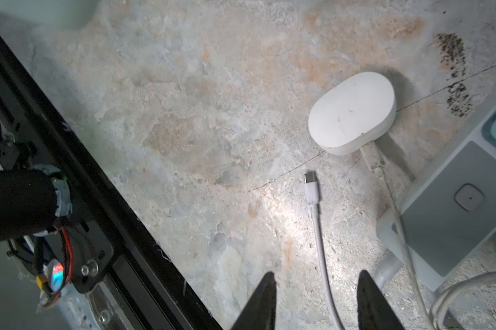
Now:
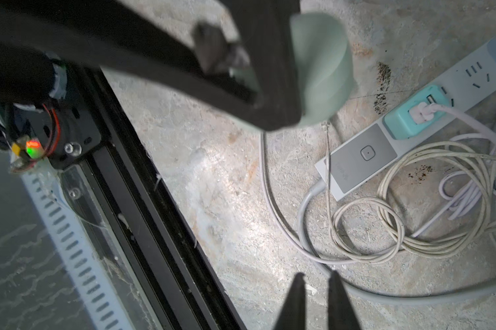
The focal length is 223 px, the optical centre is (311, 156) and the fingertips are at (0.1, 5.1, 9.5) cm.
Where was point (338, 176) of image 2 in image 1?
[424, 249]
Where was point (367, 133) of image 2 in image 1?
[458, 163]
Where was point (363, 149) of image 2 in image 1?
[458, 192]
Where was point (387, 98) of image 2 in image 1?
[469, 86]
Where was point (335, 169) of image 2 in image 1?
[415, 238]
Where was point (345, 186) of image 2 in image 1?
[442, 263]
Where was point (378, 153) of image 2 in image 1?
[490, 194]
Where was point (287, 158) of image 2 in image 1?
[331, 222]
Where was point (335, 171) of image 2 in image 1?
[417, 242]
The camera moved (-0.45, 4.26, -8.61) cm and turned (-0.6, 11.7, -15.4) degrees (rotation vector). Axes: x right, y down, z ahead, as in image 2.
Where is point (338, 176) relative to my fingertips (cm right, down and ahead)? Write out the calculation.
Match in image 1: (424, 249)
Lens distortion: small
With the camera's turn undone = (424, 249) rotated by (0.6, -11.7, 15.4) degrees = (346, 259)
Parallax in y = 259 − 176 = 83 px
Pixels from centre = 259 − 156 = 103 px
Depth = (focal length × move down − pixels from centre × move ahead) ÷ parallax = (223 × 4.26 − 103 × (-8.61)) ÷ 83 = (949.98 − (-886.83)) ÷ 83 = 1836.81 ÷ 83 = 22.1 cm
Right of the camera ≈ 2.7 cm
Down from the camera ≈ 1.8 cm
From the fingertips = (right, down, depth) − fingertips = (2.7, 1.8, 22.1) − (0.1, 5.1, 9.5) = (2.6, -3.3, 12.6) cm
Between the fingers? no
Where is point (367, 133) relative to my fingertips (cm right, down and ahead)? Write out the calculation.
Match in image 1: (458, 163)
Lens distortion: small
With the camera's turn undone = (458, 163) rotated by (0.6, -11.7, 15.4) degrees = (394, 189)
Parallax in y = 189 − 133 = 56 px
Pixels from centre = 189 − 156 = 33 px
Depth = (focal length × move down − pixels from centre × move ahead) ÷ parallax = (223 × 4.26 − 33 × (-8.61)) ÷ 56 = (949.98 − (-284.13)) ÷ 56 = 1234.11 ÷ 56 = 22.0 cm
Right of the camera = (x − centre x) × depth ÷ focal length = (367 − 311) × 22.0 ÷ 223 = 5.5 cm
Down from the camera = (y − centre y) × depth ÷ focal length = (133 − 156) × 22.0 ÷ 223 = -2.3 cm
From the fingertips = (right, down, depth) − fingertips = (5.5, -2.3, 22.0) − (0.1, 5.1, 9.5) = (5.4, -7.4, 12.5) cm
Between the fingers? no
